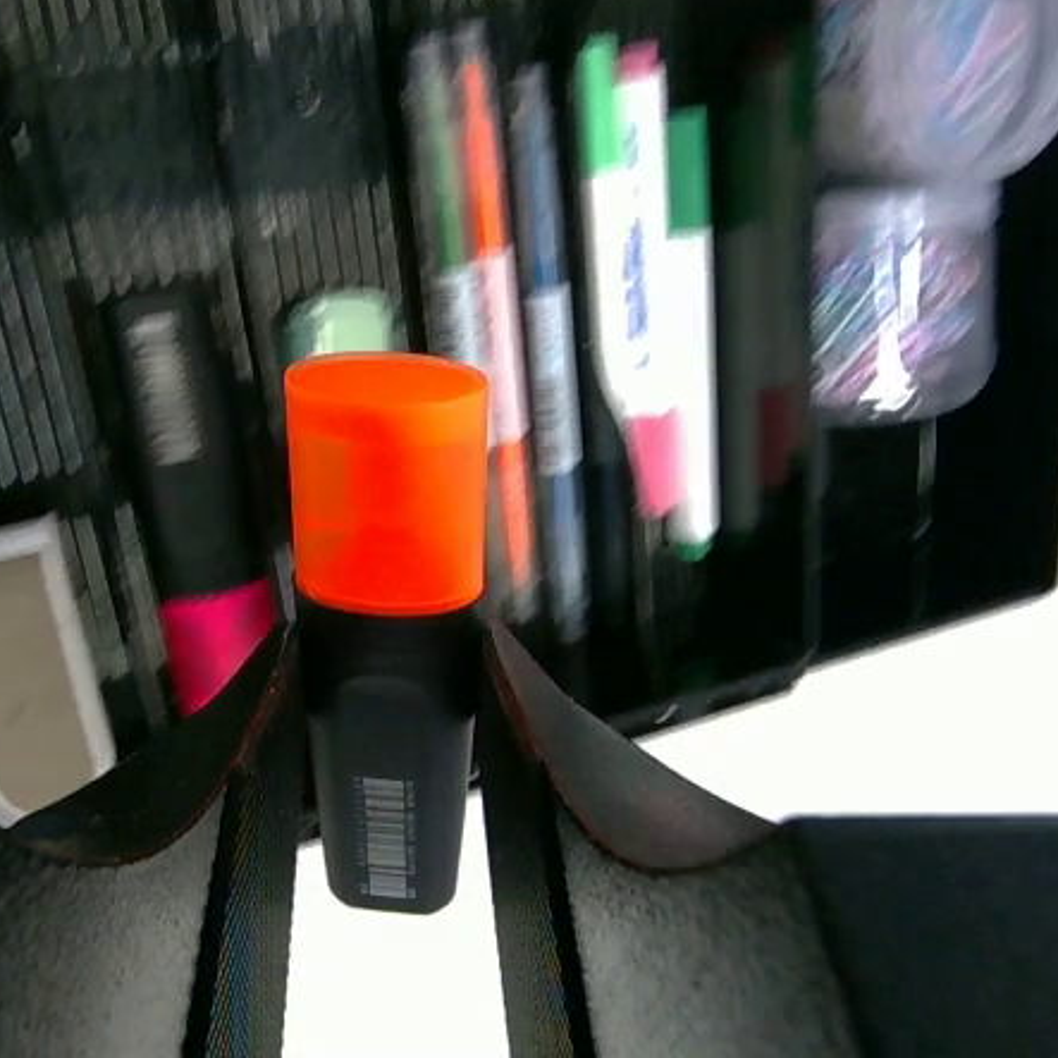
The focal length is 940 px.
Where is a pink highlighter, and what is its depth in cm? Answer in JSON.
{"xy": [192, 557], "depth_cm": 22.8}
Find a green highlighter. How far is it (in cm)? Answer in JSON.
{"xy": [342, 323], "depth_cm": 22.2}
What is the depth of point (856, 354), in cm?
23.1
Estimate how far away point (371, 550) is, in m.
0.120
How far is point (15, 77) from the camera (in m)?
0.197
